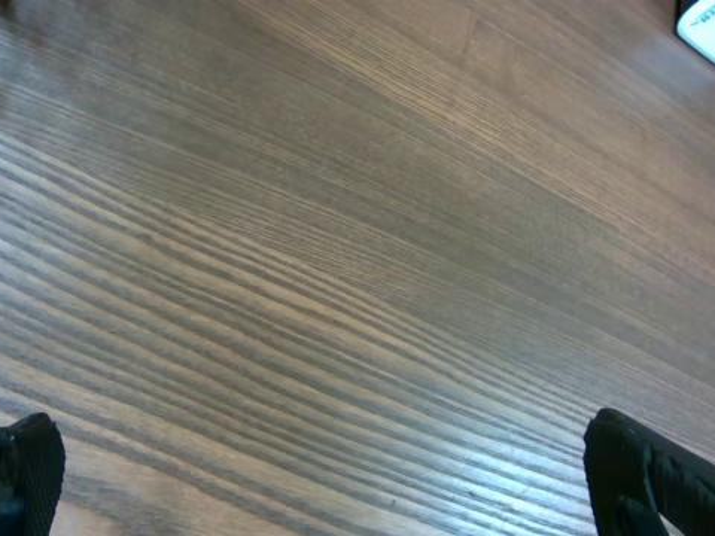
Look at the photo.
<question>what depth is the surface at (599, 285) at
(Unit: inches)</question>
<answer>About 12.9 inches.</answer>
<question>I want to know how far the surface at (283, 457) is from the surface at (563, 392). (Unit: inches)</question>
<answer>About 6.9 inches.</answer>
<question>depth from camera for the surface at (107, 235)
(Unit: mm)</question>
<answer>About 206 millimetres.</answer>
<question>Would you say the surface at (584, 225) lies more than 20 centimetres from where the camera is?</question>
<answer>Yes.</answer>
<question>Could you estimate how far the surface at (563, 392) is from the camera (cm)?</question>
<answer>About 29.3 centimetres.</answer>
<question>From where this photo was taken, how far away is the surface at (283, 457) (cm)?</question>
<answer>About 21.6 centimetres.</answer>
